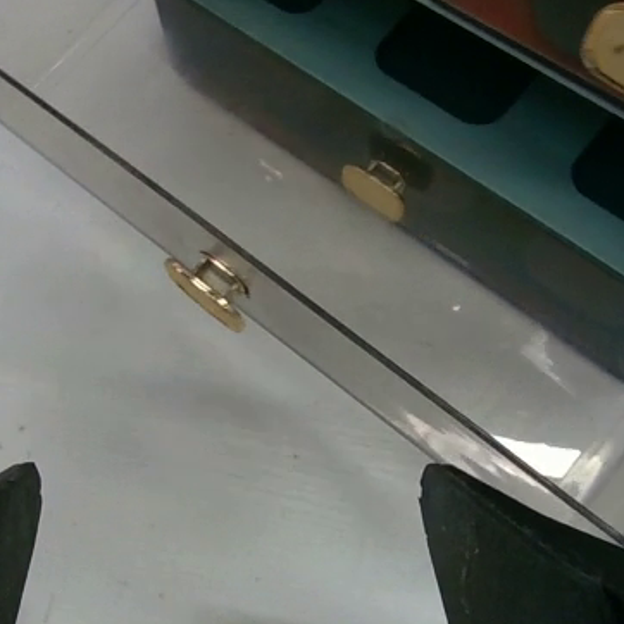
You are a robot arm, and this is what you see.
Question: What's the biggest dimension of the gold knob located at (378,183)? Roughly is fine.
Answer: Along its longest axis, the gold knob located at (378,183) measures 3 cm.

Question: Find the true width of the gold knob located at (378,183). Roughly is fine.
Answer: The gold knob located at (378,183) has a width of 2 cm.

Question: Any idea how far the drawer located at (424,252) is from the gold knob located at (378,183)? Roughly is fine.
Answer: Measured in 3D, the distance from the drawer located at (424,252) to the gold knob located at (378,183) is 6 cm.

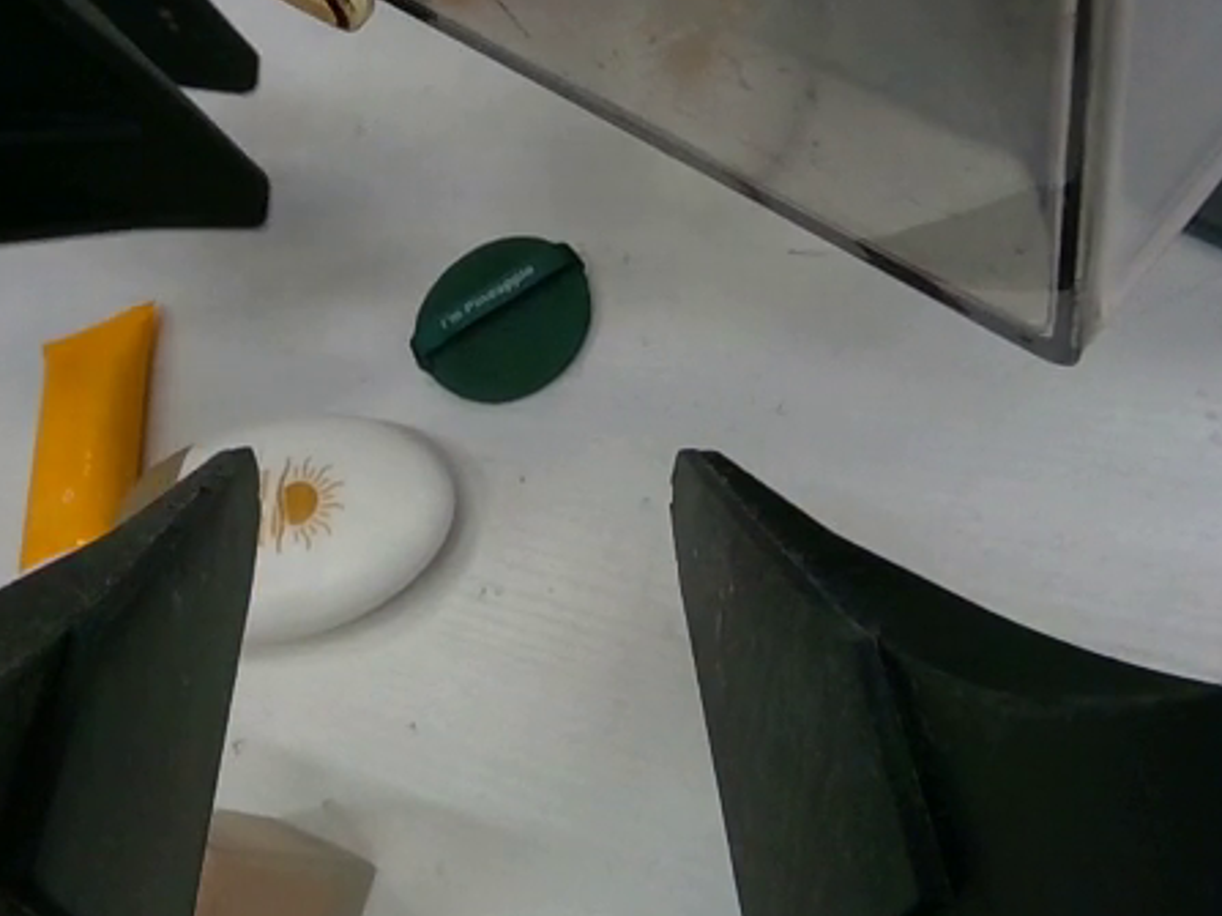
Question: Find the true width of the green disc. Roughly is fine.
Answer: The green disc has a width of 5 cm.

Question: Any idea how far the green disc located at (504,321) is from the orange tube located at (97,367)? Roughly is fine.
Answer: Measured in 3D, the distance from the green disc located at (504,321) to the orange tube located at (97,367) is 14 cm.

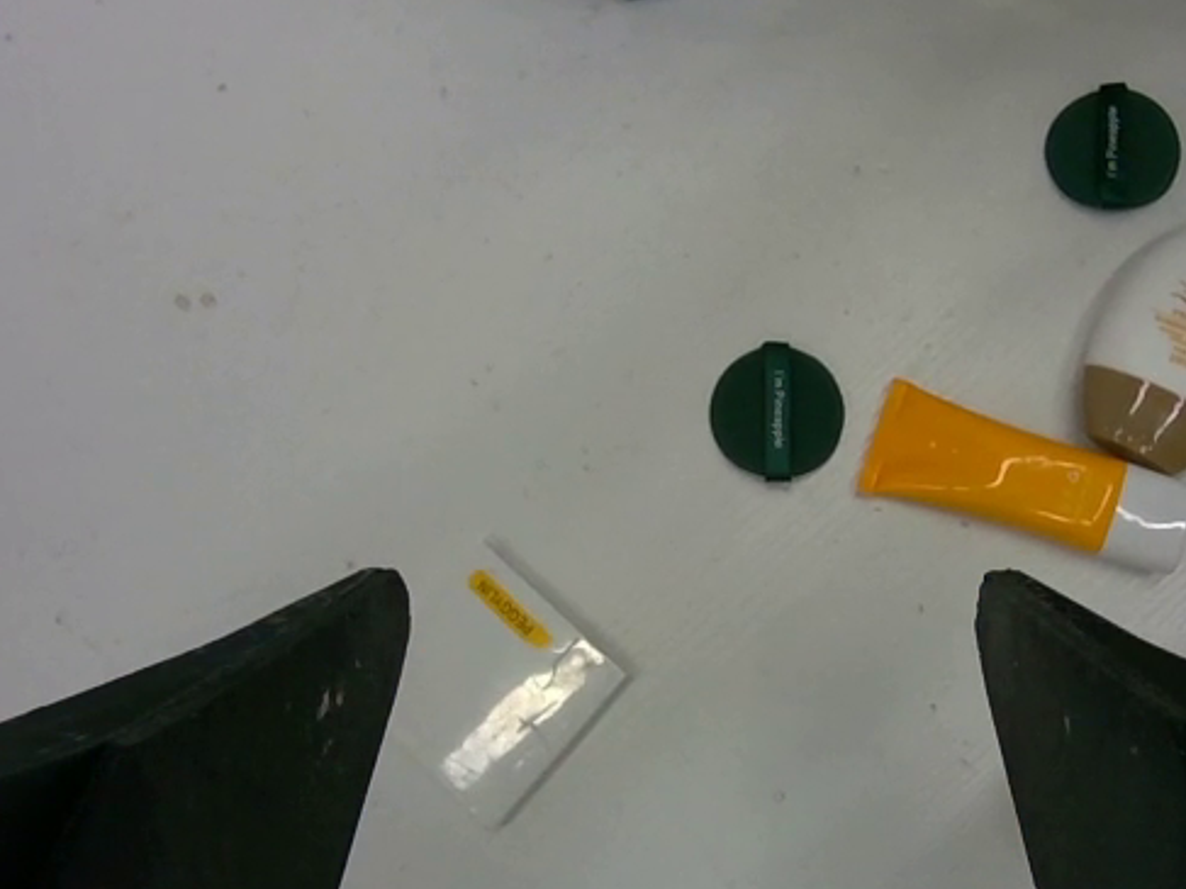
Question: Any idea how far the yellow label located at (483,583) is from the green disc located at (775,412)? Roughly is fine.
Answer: Measured in 3D, the distance from the yellow label located at (483,583) to the green disc located at (775,412) is 13 cm.

